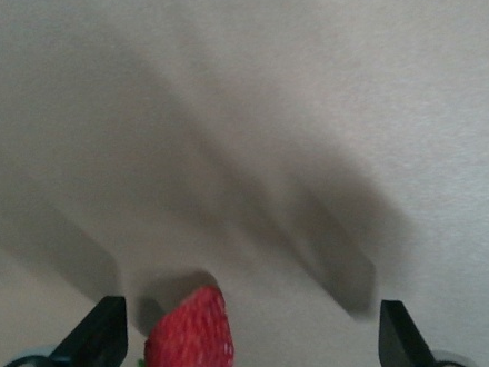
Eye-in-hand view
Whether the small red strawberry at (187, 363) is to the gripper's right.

No.

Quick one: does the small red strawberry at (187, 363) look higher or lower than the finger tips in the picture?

Lower.

